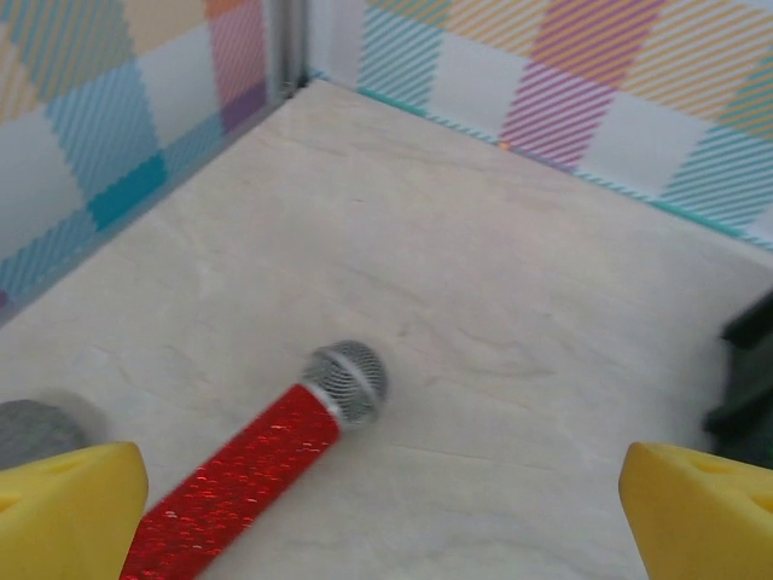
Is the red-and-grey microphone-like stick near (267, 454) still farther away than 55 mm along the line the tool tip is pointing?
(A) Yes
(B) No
A
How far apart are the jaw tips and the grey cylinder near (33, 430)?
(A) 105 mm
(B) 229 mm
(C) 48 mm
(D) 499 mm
B
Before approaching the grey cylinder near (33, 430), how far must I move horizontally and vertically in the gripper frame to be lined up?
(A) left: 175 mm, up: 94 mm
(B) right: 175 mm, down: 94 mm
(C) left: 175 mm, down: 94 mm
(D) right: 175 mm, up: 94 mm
C
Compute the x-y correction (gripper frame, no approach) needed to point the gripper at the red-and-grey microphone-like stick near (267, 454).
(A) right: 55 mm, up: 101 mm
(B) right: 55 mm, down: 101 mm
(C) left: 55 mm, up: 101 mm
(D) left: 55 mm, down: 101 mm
D
